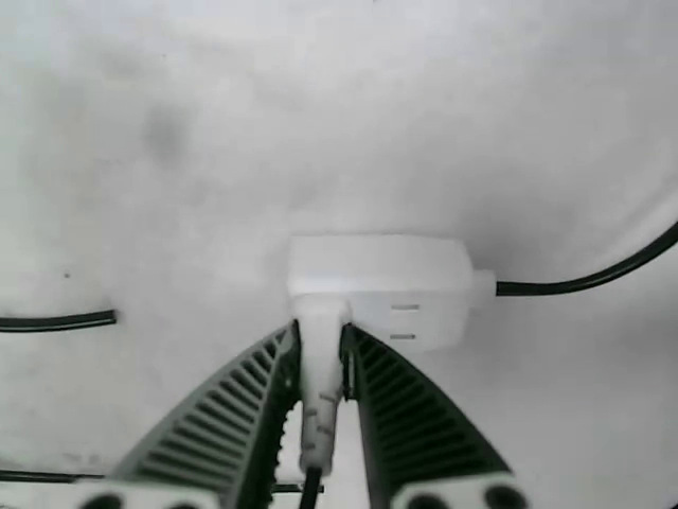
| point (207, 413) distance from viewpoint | 9.2 cm. |
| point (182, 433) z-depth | 8.8 cm. |
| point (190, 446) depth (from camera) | 8.5 cm. |
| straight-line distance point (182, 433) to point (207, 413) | 0.6 cm. |
